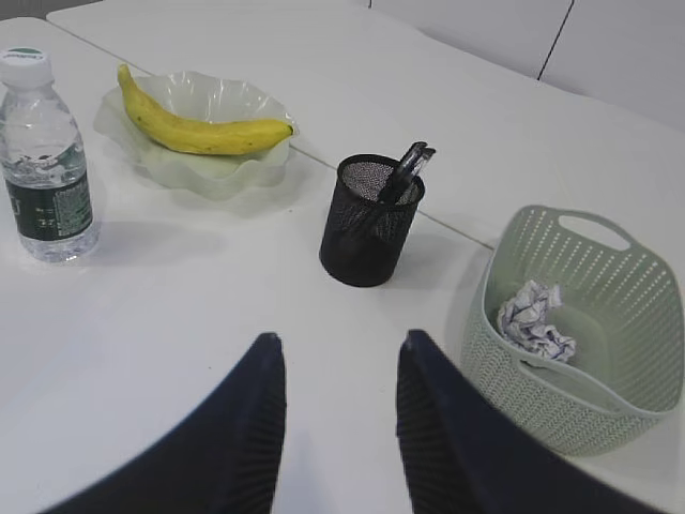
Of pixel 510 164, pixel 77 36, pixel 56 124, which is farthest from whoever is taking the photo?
pixel 77 36

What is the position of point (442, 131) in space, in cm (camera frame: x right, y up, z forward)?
(15.0, 16.0, 79.9)

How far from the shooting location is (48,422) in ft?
1.18

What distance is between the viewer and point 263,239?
21.33 inches

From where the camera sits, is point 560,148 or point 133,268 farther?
point 560,148

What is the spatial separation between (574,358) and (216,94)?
512mm

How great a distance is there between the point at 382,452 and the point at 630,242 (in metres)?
0.31

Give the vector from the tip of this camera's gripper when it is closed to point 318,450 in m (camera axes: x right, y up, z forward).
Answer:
(-0.017, -0.129, 0.260)

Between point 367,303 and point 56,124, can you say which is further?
point 367,303

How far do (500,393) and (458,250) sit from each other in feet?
0.71

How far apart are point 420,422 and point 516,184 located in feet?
2.21

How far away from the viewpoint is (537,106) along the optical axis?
3.062ft

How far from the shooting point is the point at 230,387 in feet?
0.30

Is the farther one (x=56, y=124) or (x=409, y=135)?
(x=409, y=135)

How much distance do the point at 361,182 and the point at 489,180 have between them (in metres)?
0.27

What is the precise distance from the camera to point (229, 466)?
0.07m

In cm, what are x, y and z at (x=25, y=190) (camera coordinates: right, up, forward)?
(-24.8, 3.6, 41.2)

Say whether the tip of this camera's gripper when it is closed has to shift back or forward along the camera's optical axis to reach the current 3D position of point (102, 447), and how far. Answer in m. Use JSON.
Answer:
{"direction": "forward", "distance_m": 0.234}

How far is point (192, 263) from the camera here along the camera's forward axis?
0.50 meters

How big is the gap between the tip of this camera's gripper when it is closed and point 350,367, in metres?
0.33

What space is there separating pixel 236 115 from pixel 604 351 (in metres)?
0.50

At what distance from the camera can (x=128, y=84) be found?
582 millimetres

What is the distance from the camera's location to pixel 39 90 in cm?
38.3

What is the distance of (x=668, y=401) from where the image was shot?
1.207 feet

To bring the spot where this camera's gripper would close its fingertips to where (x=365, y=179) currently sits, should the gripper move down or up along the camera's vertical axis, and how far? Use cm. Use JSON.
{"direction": "up", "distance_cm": 8.2}

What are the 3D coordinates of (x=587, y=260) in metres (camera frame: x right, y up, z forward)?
(0.241, -0.024, 0.525)

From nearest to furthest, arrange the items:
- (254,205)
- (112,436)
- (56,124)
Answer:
(112,436) < (56,124) < (254,205)
